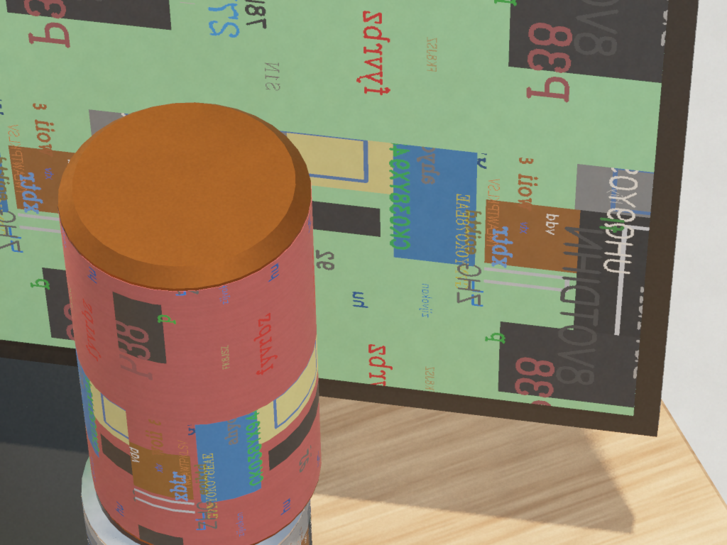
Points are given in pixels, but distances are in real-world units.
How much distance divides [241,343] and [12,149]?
26.0cm

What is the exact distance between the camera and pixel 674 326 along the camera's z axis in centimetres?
237.7

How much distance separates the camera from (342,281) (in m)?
1.073

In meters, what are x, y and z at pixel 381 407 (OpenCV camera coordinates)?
(0.007, 0.053, 1.213)

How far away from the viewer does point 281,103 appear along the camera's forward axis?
1.012 meters

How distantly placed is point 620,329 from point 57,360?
209 mm

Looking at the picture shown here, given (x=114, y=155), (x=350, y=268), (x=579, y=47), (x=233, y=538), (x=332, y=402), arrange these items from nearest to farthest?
(x=114, y=155), (x=233, y=538), (x=579, y=47), (x=350, y=268), (x=332, y=402)

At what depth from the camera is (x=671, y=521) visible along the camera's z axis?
1175 mm

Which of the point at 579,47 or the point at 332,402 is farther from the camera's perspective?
the point at 332,402

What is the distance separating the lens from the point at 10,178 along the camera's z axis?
1.061m

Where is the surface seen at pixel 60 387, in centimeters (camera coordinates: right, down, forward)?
(-11.7, 4.4, 120.9)

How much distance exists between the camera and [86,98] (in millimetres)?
1025

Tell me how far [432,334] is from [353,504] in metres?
0.120

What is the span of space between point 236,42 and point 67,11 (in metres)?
0.055

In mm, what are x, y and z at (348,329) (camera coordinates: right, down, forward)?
(-5, 20, 1091)

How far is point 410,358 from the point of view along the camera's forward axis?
109.8 centimetres

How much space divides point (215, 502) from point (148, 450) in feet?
0.089

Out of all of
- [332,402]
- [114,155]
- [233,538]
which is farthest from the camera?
[332,402]

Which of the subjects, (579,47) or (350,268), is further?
(350,268)

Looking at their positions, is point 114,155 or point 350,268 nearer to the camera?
point 114,155

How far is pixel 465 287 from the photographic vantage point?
1.064 metres

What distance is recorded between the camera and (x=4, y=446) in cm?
119.0

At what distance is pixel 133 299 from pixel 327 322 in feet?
0.976
